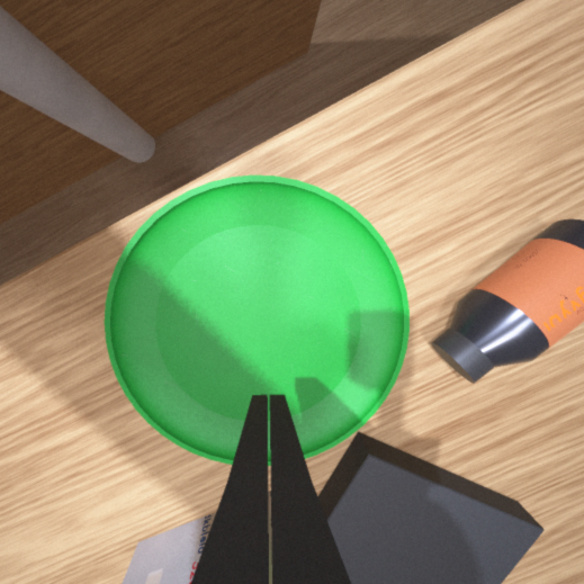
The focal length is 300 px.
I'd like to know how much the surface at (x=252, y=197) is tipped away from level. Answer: 22°
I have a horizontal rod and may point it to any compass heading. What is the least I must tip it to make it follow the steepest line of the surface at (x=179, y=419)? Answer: 21°
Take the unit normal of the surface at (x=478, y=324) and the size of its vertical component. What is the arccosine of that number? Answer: 62°
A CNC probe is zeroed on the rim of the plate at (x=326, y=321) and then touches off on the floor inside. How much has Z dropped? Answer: 10 millimeters
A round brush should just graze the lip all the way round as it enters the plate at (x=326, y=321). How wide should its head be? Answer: 174 millimeters
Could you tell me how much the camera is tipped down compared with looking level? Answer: 77°
